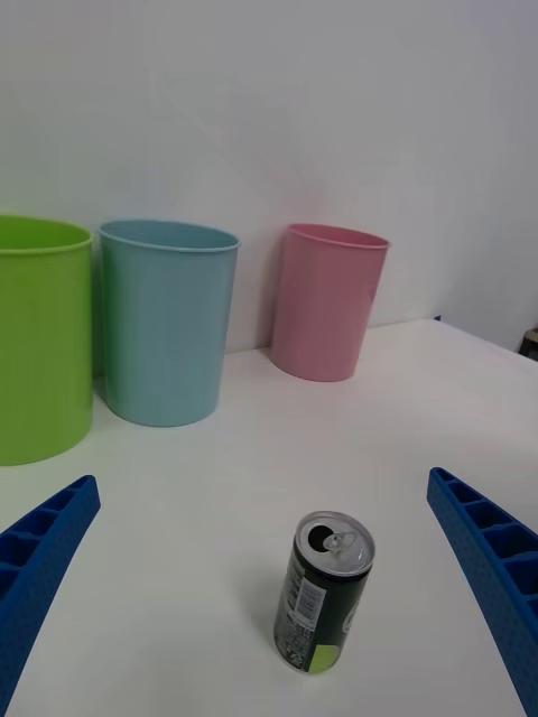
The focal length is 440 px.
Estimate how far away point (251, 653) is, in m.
0.311
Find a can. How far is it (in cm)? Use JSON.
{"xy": [323, 589], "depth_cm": 26.9}
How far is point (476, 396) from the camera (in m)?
0.737
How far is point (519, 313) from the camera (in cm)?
137.0
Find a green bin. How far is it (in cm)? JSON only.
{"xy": [39, 335], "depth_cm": 40.8}
